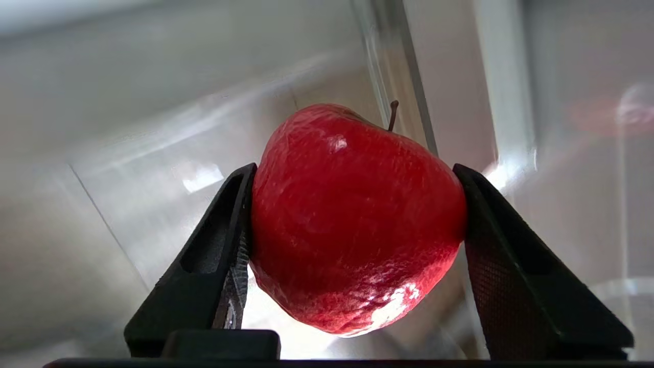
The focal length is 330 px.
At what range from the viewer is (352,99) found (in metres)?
1.11

